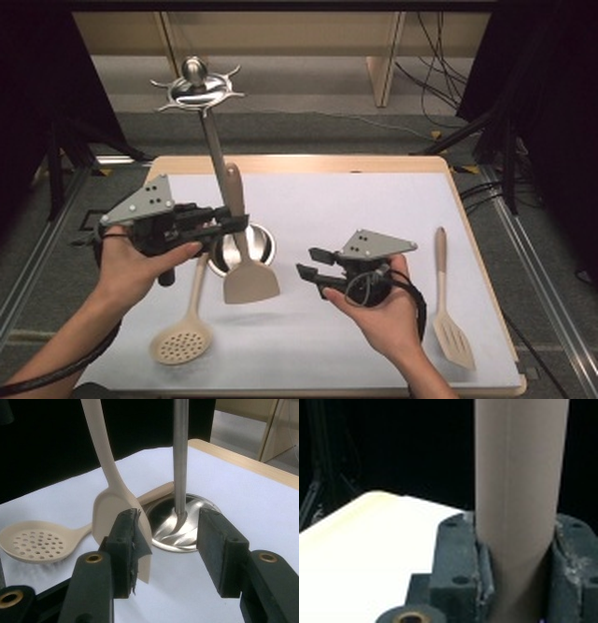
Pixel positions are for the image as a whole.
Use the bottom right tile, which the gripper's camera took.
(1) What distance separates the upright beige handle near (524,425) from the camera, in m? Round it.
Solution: 0.08m
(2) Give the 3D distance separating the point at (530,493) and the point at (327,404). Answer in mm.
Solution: 1486mm
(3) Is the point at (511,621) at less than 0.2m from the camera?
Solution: yes
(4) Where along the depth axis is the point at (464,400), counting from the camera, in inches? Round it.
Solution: 53in
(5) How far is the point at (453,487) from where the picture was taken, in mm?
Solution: 1487mm
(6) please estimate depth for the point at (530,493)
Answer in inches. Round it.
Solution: 3in
